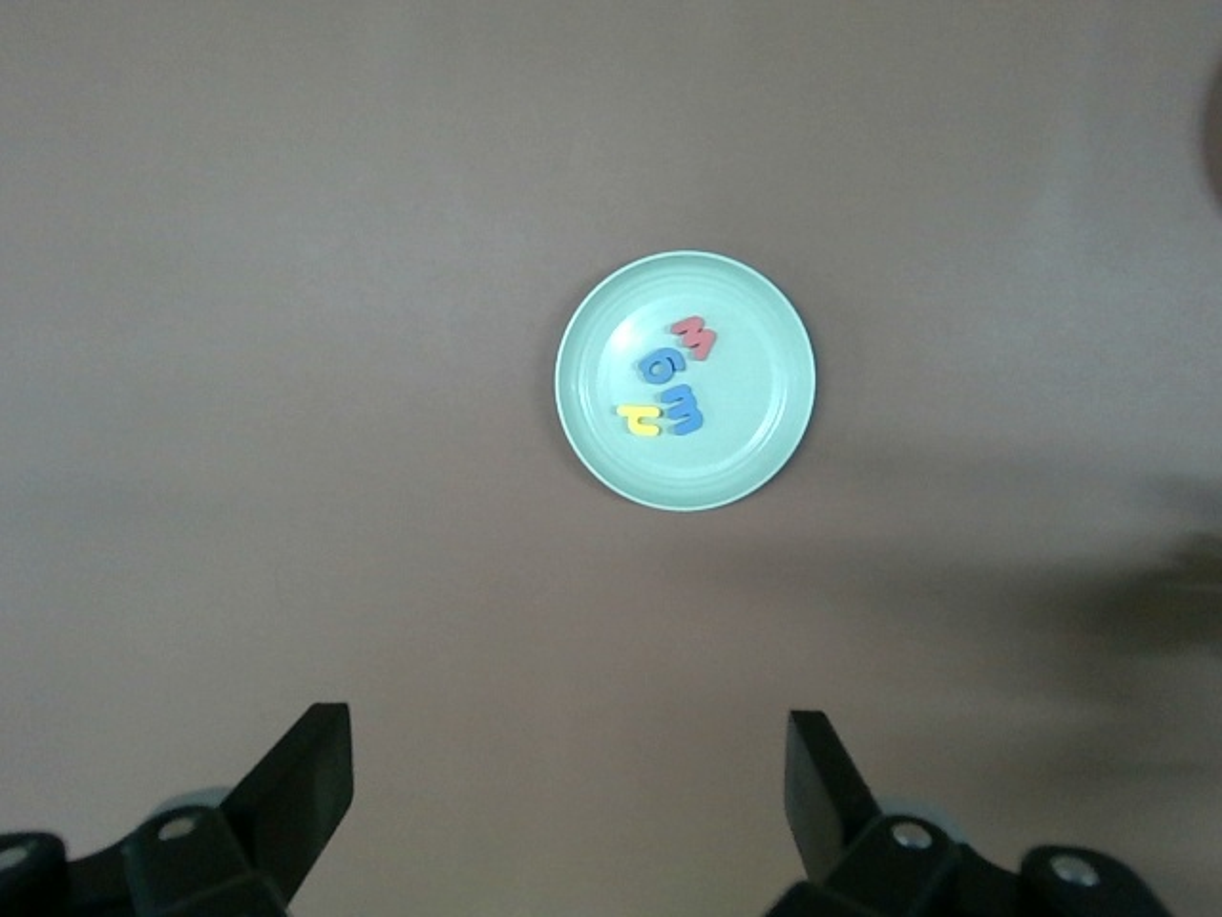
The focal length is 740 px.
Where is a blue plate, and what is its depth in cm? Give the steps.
Location: (684, 363)
Edge pixels: (556, 381), (814, 381)
Span in pixels = 814 − 556 = 258 px
Real span ≈ 19.9 cm
Depth = focal length × real span / span in pixels = 740 × 19.9 / 258 = 57.1 cm
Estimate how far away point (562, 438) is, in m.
0.609
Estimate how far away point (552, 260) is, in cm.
58.8
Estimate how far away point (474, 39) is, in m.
0.568
